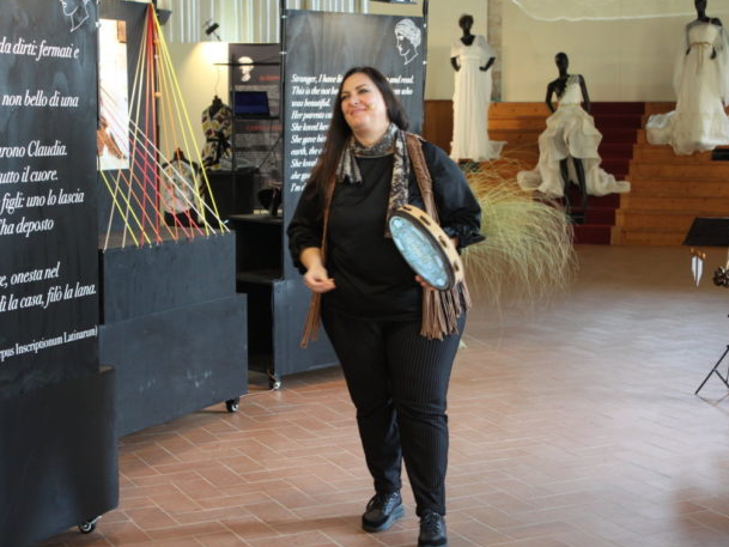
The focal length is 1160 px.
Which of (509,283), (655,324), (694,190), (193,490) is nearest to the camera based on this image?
(193,490)

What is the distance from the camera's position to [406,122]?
405 centimetres

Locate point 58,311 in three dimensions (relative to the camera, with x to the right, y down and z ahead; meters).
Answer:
(-1.03, 0.13, 3.88)

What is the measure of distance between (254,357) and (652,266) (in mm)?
6539

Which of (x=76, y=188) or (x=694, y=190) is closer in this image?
(x=76, y=188)

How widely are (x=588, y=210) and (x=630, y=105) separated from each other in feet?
8.47

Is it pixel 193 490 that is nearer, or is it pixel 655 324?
pixel 193 490

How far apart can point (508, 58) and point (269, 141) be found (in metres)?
6.64

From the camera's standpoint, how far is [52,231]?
381 centimetres

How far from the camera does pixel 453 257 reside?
368 cm

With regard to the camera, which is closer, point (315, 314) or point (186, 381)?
point (315, 314)

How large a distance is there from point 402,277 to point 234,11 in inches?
491

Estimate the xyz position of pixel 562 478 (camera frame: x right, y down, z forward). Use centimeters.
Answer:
(85, 88, 497)

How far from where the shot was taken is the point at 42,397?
3.86 m

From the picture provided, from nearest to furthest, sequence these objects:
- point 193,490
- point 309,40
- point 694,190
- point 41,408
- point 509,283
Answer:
point 41,408, point 193,490, point 309,40, point 509,283, point 694,190

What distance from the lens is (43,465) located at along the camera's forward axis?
3892 mm

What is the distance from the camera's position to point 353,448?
214 inches

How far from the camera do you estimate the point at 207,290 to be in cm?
573

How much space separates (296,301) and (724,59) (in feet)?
32.5

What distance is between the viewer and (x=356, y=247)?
3924 mm

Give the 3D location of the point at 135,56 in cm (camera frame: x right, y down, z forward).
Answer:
(-126, -119, 636)

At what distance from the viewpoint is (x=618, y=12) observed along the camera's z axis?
58.3 ft

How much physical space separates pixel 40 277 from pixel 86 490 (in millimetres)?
832
